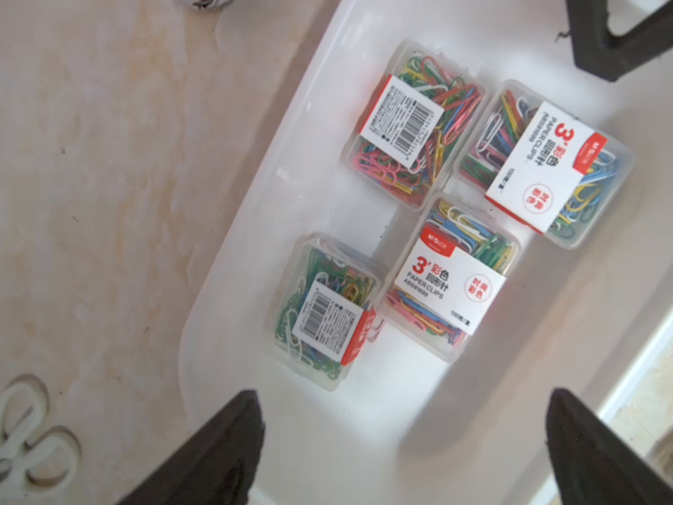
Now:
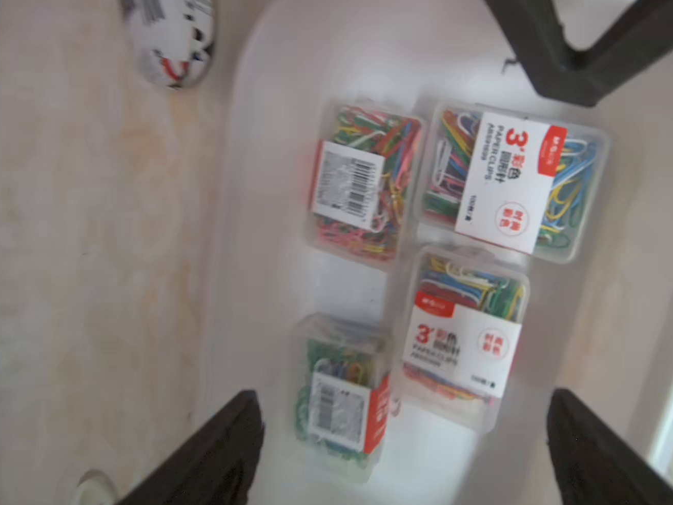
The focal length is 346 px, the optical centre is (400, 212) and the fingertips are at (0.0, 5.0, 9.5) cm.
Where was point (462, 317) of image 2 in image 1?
[458, 259]
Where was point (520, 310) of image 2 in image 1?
[508, 266]
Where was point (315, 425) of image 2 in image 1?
[301, 329]
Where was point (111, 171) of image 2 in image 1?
[109, 76]
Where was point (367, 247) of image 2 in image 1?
[398, 185]
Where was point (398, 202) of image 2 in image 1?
[439, 154]
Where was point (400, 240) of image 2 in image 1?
[431, 189]
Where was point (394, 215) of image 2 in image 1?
[432, 164]
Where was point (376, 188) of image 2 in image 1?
[427, 134]
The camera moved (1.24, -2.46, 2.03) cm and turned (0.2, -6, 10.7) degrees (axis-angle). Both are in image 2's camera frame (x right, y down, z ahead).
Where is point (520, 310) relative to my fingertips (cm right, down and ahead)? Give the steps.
Same point in image 1: (508, 266)
Lens distortion: small
With the camera's turn undone = (508, 266) rotated by (-0.2, 6, -10.7) degrees = (558, 244)
Disparity in y = 244 − 310 = -66 px
Pixels from centre = 244 − 212 = 32 px
Depth = (focal length × move down − pixels from centre × move ahead) ÷ disparity = (346 × (-2.46) − 32 × 2.03) ÷ (-66) = (-851.16 − 64.96) ÷ (-66) = -916.12 ÷ (-66) = 13.9 cm
Right of the camera ≈ 4.8 cm
Down from the camera ≈ 3.7 cm
Offset = (right, down, depth) − fingertips = (4.8, 3.7, 13.9) − (0.0, 5.0, 9.5) = (4.8, -1.3, 4.4) cm
Is that point where the fingertips would close? no
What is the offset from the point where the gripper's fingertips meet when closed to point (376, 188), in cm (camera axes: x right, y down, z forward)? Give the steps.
Same point in image 1: (427, 134)
Lens distortion: small, but non-square pixels can throw off triangulation
Estimated depth ≈ 15.6 cm
Right of the camera = (x − centre x) × depth ÷ focal length = (376 − 400) × 15.6 ÷ 346 = -1.1 cm
Down from the camera = (y − centre y) × depth ÷ focal length = (188 − 212) × 15.6 ÷ 346 = -1.1 cm
Offset = (right, down, depth) − fingertips = (-1.1, -1.1, 15.6) − (0.0, 5.0, 9.5) = (-1.1, -6.1, 6.1) cm
Is that point where the fingertips would close? no
